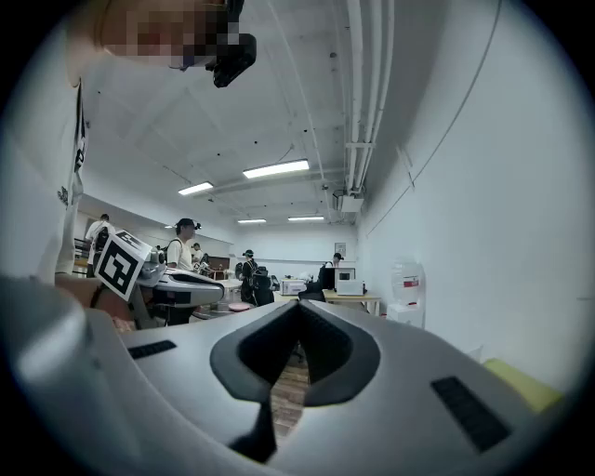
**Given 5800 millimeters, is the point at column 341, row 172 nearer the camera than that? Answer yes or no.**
Yes.

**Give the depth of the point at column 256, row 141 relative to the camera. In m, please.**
2.619 meters.

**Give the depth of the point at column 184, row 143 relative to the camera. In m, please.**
2.429 meters.

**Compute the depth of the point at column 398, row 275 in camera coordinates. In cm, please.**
123.8 centimeters.

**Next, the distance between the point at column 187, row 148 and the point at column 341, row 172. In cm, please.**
387.0 centimeters.

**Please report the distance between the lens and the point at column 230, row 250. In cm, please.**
652.6 centimeters.

